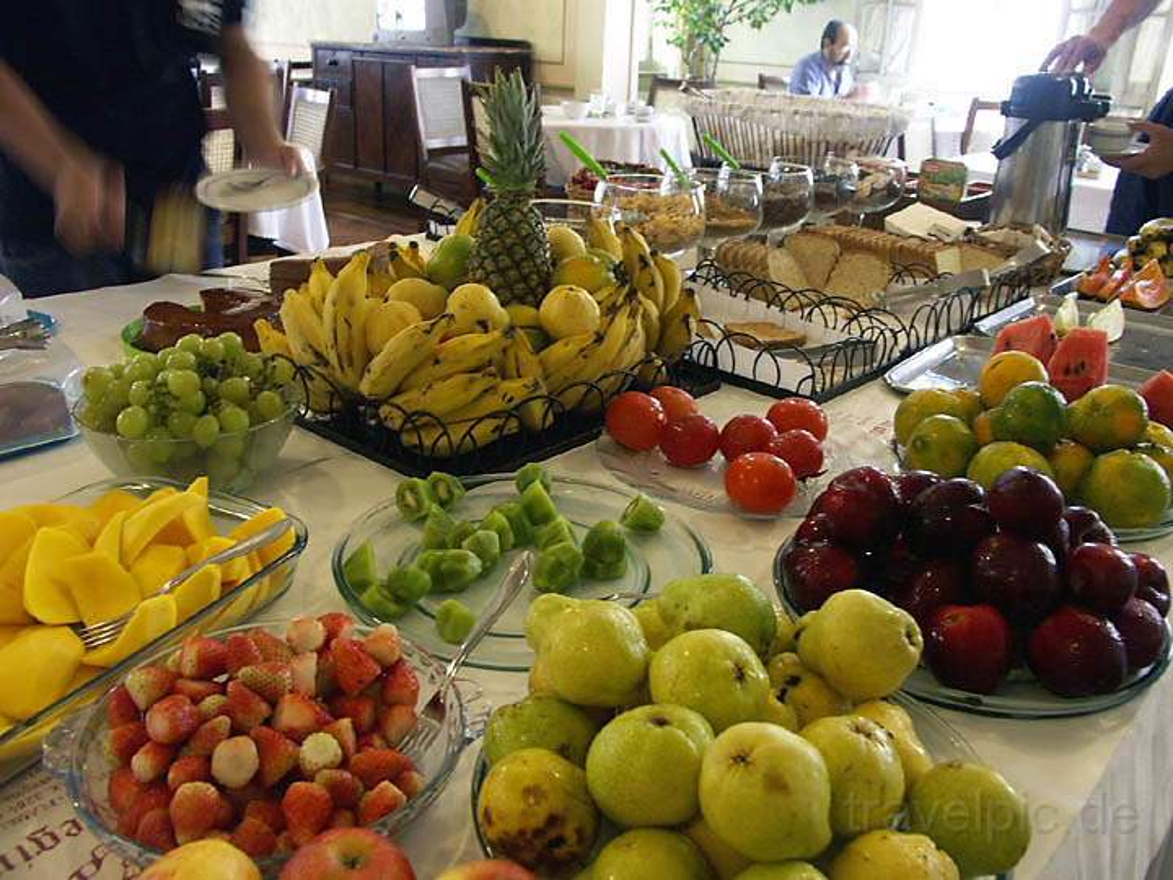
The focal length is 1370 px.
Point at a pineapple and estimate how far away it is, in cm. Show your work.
Position in the image: (512, 193)
Edges: (512, 302), (514, 72)
Span in pixels = √((514 - 512)² + (302 - 72)²) = 230 px
Real span ≈ 25.8 cm
Distance = focal length · real span / span in pixels = 1370 · 25.8 / 230 = 153.7 cm
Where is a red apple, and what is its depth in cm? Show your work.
Position in the image: (349, 858)
Edges: (285, 864), (406, 858)
Span in pixels = √((406 - 285)² + (864 - 858)²) = 121 px
Real span ≈ 7.2 cm
Distance = focal length · real span / span in pixels = 1370 · 7.2 / 121 = 81.5 cm
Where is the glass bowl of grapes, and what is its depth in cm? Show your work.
Position in the image: (191, 411)
Edges: (74, 418), (298, 406)
Span in pixels = √((298 - 74)² + (418 - 406)²) = 224 px
Real span ≈ 21.4 cm
Distance = focal length · real span / span in pixels = 1370 · 21.4 / 224 = 130.9 cm
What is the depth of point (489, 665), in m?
1.091
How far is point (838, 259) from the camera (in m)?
2.090
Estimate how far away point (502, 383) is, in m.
1.410
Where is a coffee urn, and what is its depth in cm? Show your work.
Position in the image: (1041, 149)
Edges: (1019, 224), (1064, 74)
Span in pixels = √((1064 - 1019)² + (224 - 74)²) = 157 px
Real span ≈ 27.8 cm
Distance = focal length · real span / span in pixels = 1370 · 27.8 / 157 = 242.6 cm
